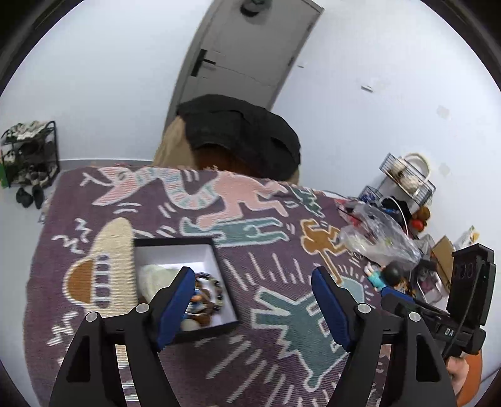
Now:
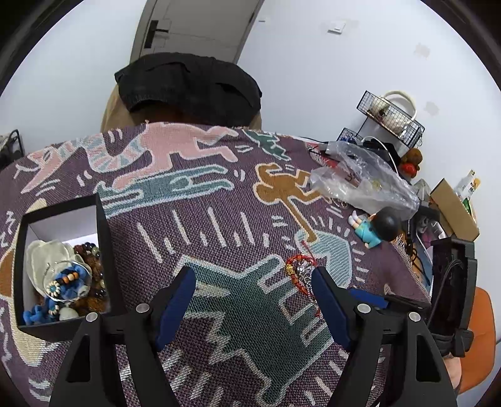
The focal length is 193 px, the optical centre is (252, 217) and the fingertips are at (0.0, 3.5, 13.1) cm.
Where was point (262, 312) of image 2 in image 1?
[308, 327]
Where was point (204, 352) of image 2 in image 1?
[275, 351]
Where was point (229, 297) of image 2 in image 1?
[290, 316]
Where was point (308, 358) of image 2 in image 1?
[335, 359]
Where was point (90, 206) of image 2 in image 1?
[203, 244]
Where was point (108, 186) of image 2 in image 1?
[193, 223]
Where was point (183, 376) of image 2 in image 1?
[261, 367]
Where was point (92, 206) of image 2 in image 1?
[204, 244]
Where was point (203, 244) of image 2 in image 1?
[272, 280]
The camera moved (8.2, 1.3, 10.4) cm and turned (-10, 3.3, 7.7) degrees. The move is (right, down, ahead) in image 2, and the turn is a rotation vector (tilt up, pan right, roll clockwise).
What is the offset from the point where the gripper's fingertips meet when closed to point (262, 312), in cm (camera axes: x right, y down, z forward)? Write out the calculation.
Match in image 1: (308, 327)
Lens distortion: too large to triangulate
Depth by eye ≈ 18.5 cm
Right of the camera ≈ 1.1 cm
Down from the camera ≈ 9.9 cm
From the fingertips = (right, down, depth) - fingertips = (1.1, 9.9, 18.5) - (0.0, 3.5, 13.1) = (1.1, 6.4, 5.4) cm
Is that point where the fingertips would close? no
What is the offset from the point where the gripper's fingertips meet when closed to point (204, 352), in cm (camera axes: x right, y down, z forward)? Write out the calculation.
Match in image 1: (275, 351)
Lens distortion: too large to triangulate
Depth by eye ≈ 13.9 cm
Right of the camera ≈ -4.3 cm
Down from the camera ≈ 12.1 cm
From the fingertips = (right, down, depth) - fingertips = (-4.3, 12.1, 13.9) - (0.0, 3.5, 13.1) = (-4.3, 8.6, 0.8) cm
Is that point where the fingertips would close? no
